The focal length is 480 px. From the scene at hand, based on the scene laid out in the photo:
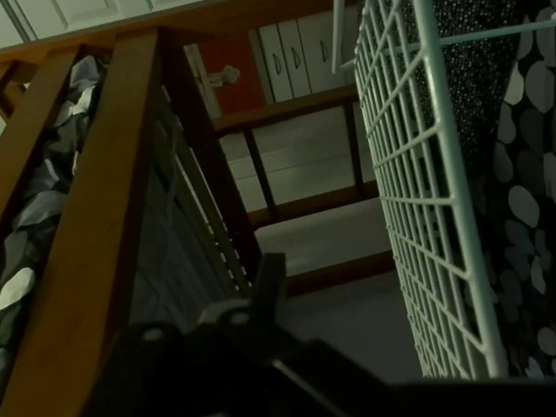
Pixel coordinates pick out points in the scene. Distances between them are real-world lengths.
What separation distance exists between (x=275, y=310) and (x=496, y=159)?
1.034 metres

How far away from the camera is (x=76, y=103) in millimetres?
970

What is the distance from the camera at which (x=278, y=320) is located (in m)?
0.128

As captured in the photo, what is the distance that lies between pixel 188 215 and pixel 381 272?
1.084m

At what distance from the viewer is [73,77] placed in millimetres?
1061

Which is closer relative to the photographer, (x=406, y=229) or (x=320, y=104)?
(x=406, y=229)

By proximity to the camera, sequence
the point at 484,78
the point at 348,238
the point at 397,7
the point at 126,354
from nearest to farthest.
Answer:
the point at 126,354 → the point at 397,7 → the point at 484,78 → the point at 348,238

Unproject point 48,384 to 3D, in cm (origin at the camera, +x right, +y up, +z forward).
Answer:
(-21.3, -16.5, 47.1)

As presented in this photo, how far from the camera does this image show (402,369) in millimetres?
1578

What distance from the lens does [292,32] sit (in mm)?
2751

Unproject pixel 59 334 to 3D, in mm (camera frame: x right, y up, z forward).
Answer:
(-223, -130, 515)

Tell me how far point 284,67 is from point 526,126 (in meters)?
2.122

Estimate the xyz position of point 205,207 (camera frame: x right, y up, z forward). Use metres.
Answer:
(-0.204, 0.003, 1.408)

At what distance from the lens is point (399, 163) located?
0.890 ft

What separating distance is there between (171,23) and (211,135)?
320 mm

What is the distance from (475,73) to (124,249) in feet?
2.396

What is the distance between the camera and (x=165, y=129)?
1145 mm

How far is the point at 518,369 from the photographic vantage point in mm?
1166

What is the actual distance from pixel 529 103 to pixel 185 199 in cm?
76.8

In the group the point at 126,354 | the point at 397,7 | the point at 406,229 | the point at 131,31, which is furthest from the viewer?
the point at 131,31

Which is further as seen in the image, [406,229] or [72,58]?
[72,58]

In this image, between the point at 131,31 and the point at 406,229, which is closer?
the point at 406,229

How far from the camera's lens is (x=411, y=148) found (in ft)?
0.731
